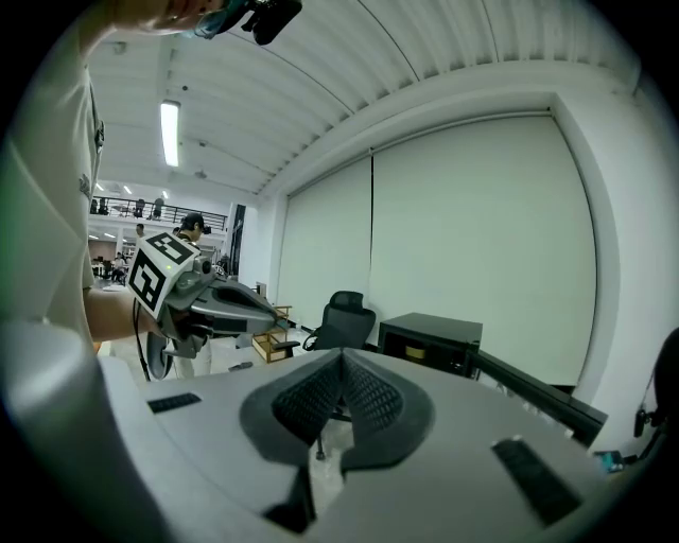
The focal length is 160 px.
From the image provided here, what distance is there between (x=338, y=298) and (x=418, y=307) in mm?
685

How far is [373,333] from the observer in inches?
54.61

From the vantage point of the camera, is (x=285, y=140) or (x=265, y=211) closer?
(x=285, y=140)

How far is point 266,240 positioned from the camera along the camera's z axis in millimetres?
2774

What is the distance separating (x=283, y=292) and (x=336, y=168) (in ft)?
6.595

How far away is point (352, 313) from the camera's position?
1.354 metres

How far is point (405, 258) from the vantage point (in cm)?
124.4

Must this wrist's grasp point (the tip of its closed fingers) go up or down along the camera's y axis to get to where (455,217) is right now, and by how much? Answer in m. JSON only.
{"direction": "up", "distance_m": 0.447}

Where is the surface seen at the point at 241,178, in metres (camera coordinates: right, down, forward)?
(-1.962, -1.828, 2.576)

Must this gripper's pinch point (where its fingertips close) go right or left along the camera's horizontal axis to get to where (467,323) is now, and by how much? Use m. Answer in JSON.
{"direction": "right", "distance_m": 0.596}

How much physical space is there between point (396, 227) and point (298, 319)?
69.59 inches

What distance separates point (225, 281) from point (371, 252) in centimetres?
135.3

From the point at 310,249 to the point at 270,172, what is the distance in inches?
69.58

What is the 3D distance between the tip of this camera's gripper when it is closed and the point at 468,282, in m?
1.181

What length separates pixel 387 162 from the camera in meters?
1.395

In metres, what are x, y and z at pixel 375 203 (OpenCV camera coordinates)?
(0.321, -0.674, 1.475)

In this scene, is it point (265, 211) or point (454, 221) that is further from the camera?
point (265, 211)

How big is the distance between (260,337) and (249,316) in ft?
8.678

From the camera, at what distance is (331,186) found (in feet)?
6.354

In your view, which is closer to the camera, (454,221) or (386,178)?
(454,221)

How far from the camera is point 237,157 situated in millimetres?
1944

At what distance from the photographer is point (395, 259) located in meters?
1.307

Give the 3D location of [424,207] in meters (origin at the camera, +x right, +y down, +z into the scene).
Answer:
(0.660, -0.519, 1.149)

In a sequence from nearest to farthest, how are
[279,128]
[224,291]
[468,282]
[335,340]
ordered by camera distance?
[224,291] < [468,282] < [335,340] < [279,128]

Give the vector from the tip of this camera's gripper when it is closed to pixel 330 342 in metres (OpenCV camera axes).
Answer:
(-0.094, 0.557, 1.230)

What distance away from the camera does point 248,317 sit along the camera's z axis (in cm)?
17.2

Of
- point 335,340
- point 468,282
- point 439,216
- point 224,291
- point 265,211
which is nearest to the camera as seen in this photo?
point 224,291
